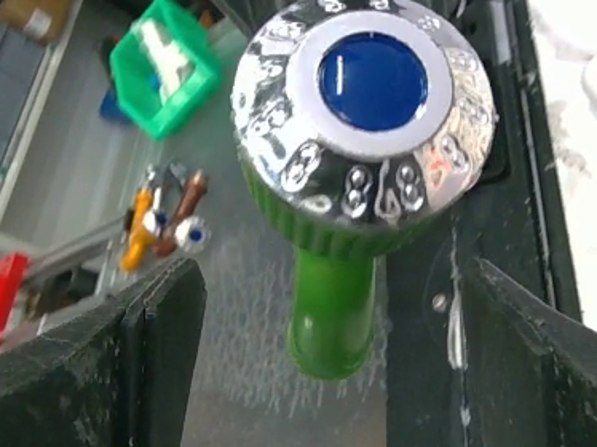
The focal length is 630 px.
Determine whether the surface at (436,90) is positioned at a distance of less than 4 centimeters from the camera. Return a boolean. false
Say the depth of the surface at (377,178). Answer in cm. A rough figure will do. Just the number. 8
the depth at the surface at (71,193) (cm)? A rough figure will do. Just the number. 262
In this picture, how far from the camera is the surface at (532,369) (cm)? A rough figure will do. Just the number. 9
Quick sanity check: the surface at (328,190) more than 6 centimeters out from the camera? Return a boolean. true
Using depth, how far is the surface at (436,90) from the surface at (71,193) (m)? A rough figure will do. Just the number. 2.71
